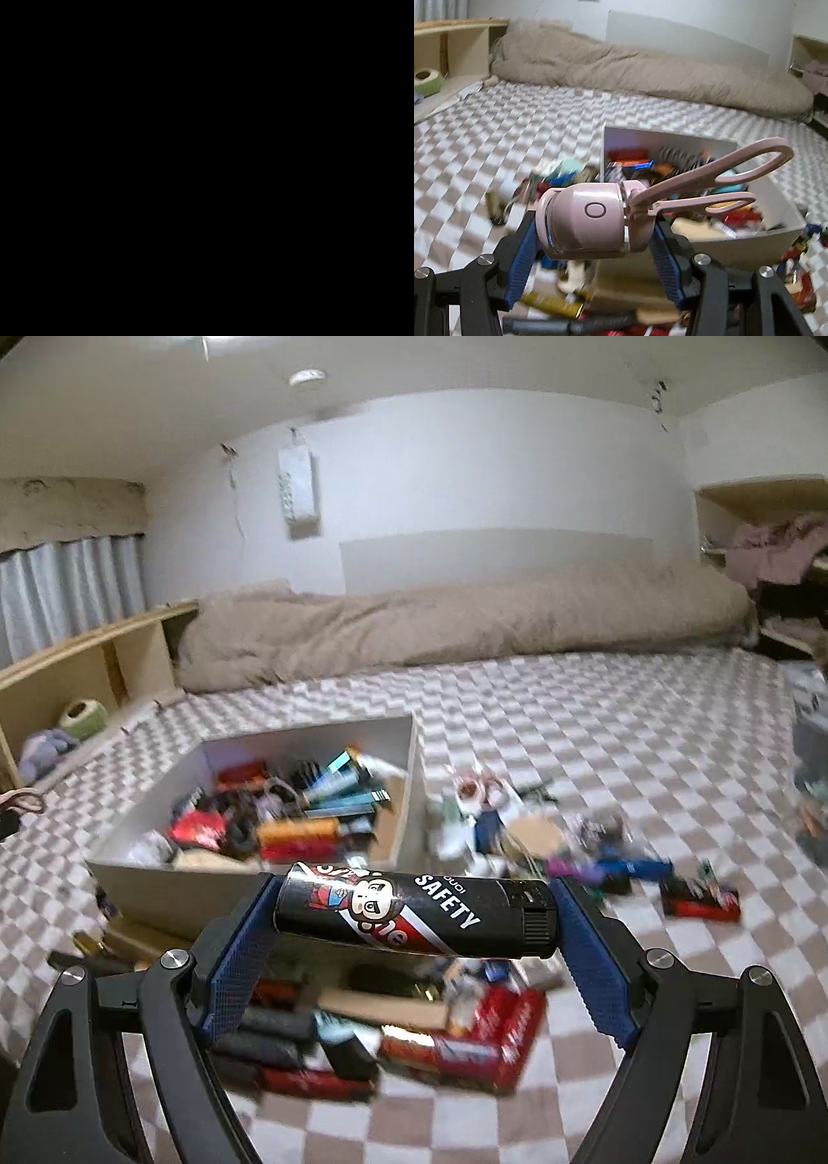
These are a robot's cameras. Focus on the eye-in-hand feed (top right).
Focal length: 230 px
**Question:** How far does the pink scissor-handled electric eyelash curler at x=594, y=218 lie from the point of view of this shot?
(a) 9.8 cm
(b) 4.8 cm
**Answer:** a

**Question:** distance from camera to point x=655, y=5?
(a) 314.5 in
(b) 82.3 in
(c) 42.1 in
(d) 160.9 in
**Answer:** c

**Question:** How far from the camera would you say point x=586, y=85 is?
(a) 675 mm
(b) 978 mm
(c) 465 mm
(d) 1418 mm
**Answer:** b

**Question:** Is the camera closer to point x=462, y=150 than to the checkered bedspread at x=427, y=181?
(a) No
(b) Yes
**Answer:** a

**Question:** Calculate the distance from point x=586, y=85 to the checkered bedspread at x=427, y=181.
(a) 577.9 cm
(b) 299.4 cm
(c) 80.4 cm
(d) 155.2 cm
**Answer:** c

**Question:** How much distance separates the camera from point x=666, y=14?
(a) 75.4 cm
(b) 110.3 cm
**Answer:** b

